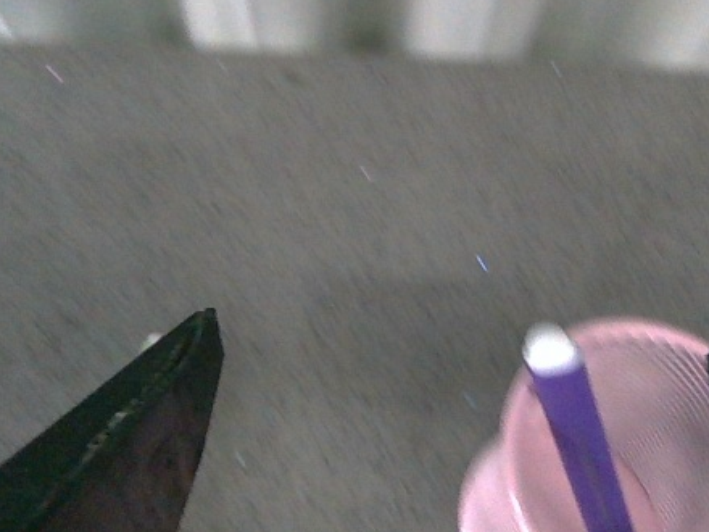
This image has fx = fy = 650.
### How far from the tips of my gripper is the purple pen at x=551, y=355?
It's 8.0 cm.

